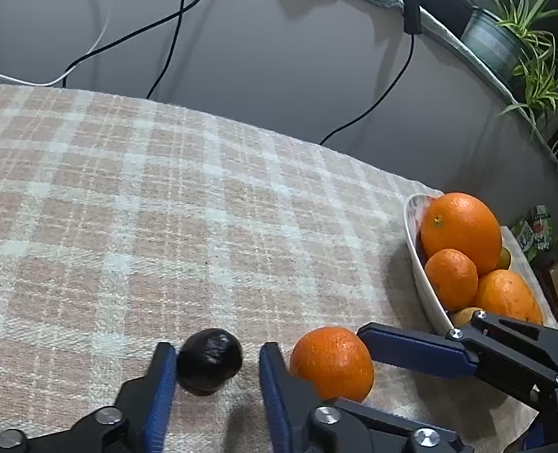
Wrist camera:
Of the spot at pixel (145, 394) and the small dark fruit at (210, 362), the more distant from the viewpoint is the small dark fruit at (210, 362).
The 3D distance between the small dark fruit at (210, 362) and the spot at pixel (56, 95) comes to 8.5 inches.
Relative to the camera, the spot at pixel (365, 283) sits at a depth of 8.0 inches.
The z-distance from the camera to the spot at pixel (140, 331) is 4.6 inches.
